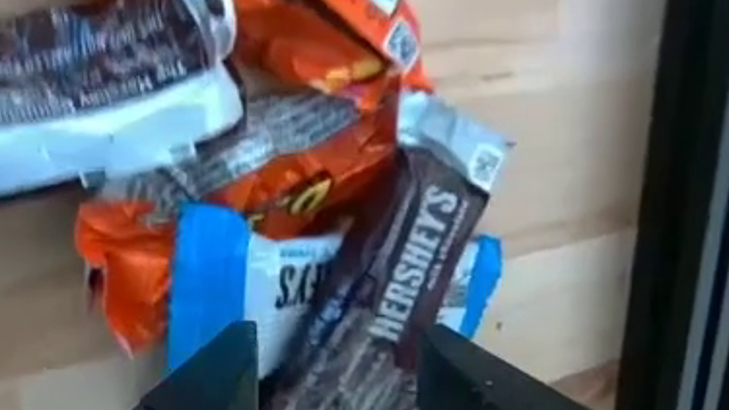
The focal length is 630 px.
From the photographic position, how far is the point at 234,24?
106 millimetres

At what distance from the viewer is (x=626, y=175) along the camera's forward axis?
0.190 m

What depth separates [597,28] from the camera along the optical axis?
0.558 feet

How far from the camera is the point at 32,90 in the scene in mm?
96

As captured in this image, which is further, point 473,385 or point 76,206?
point 76,206

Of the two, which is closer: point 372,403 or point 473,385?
point 473,385

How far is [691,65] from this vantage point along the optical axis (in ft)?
0.590

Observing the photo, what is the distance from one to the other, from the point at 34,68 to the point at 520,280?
0.133 meters

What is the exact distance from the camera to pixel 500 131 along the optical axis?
0.163 metres

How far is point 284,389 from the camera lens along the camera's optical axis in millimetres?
119

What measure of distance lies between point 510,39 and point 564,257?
6.5 centimetres

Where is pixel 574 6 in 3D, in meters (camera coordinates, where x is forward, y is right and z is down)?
(0.165, 0.051, -0.048)

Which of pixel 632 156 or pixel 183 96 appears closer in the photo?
pixel 183 96

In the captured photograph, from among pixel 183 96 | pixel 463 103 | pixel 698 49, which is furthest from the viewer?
pixel 698 49

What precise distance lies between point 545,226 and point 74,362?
0.408 feet

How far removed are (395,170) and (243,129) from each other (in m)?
0.030

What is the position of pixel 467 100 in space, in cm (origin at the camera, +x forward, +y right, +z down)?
(15.6, 2.4, -2.5)

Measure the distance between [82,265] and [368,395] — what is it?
6.2 centimetres

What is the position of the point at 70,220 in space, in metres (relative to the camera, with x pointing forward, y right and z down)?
(0.116, -0.056, 0.003)

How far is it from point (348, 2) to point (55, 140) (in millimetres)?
54

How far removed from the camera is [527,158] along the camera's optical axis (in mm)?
169

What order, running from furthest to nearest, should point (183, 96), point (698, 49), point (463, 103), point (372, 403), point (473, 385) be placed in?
point (698, 49) > point (463, 103) > point (372, 403) > point (183, 96) > point (473, 385)

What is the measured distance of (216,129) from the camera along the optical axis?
0.352ft
